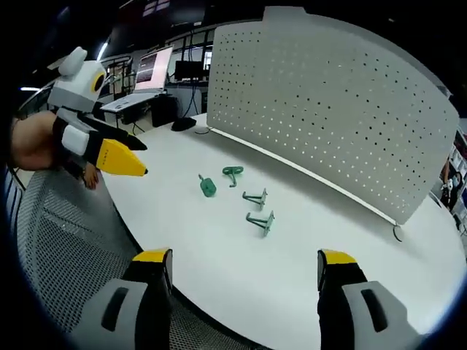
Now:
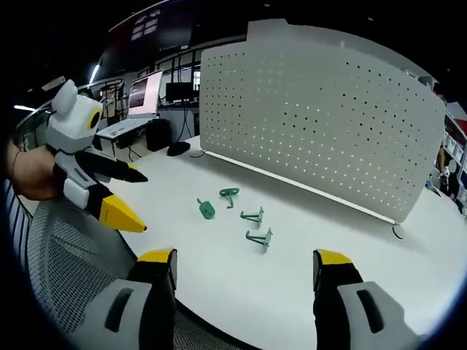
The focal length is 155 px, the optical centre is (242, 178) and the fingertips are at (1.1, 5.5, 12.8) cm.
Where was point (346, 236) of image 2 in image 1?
[349, 230]
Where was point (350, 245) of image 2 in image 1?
[351, 240]
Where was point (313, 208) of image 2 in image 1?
[317, 197]
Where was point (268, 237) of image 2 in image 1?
[269, 221]
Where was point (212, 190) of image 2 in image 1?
[215, 167]
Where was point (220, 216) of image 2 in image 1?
[221, 194]
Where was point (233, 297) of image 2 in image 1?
[229, 282]
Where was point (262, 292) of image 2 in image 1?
[259, 279]
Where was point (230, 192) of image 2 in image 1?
[234, 171]
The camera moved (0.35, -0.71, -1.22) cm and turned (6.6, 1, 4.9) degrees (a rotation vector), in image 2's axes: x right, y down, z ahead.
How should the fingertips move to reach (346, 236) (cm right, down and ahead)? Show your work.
Same point in image 1: (349, 230)
Lens distortion: too large to triangulate
Depth by eye ≈ 24.8 cm
Right of the camera ≈ 21.5 cm
Down from the camera ≈ 11.9 cm
From the fingertips = (right, down, depth) − fingertips = (21.5, 11.9, 24.8) − (1.1, 5.5, 12.8) = (20.4, 6.4, 12.0) cm
Between the fingers? no
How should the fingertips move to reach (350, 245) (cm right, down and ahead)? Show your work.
Same point in image 1: (351, 240)
Lens distortion: too large to triangulate
Depth by eye ≈ 22.9 cm
Right of the camera ≈ 21.3 cm
Down from the camera ≈ 13.1 cm
From the fingertips = (right, down, depth) − fingertips = (21.3, 13.1, 22.9) − (1.1, 5.5, 12.8) = (20.2, 7.6, 10.1) cm
Between the fingers? no
